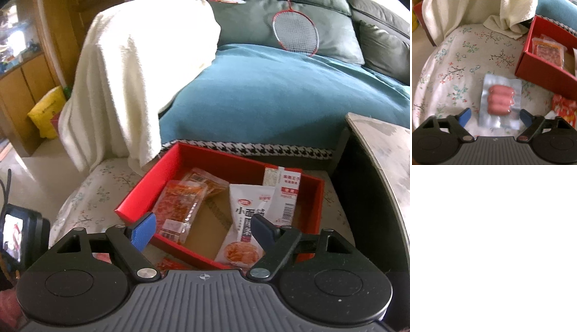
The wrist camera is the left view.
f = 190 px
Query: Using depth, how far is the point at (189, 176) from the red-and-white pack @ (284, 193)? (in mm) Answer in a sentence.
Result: The point at (189, 176) and the red-and-white pack @ (284, 193) are 189 mm apart.
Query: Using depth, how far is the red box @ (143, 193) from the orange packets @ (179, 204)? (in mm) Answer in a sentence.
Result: The red box @ (143, 193) and the orange packets @ (179, 204) are 66 mm apart.
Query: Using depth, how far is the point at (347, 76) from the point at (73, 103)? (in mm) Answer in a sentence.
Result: The point at (347, 76) and the point at (73, 103) are 783 mm apart.
